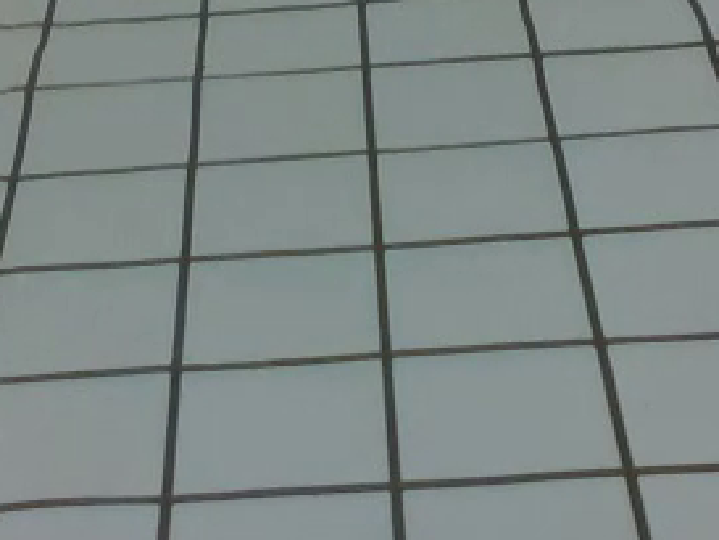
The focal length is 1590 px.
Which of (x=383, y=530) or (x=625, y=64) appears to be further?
(x=625, y=64)

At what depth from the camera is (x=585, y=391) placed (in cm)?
31.9

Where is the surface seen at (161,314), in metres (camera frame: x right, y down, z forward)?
(-0.043, 0.010, 0.341)

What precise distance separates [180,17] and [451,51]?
0.247 feet

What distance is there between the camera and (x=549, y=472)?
0.304 meters

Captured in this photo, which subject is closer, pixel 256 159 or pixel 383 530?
pixel 383 530

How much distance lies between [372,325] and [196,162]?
2.83 inches

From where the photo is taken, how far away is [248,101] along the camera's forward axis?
0.397 meters

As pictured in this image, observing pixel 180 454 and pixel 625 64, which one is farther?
pixel 625 64

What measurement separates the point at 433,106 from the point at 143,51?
0.264ft

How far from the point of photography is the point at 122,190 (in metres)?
0.373

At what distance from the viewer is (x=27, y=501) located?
0.303 meters

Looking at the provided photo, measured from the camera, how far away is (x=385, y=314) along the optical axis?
1.108ft

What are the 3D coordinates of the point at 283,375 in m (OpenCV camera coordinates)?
(-0.016, 0.022, 0.326)

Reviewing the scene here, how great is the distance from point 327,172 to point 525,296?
6.2 centimetres

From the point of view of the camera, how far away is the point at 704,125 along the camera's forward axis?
0.382 m

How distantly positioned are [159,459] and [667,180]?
13.6cm

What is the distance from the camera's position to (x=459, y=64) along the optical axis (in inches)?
15.95

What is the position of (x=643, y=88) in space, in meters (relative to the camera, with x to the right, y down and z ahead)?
(0.069, -0.045, 0.394)

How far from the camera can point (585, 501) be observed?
298 mm

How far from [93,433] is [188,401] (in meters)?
0.020
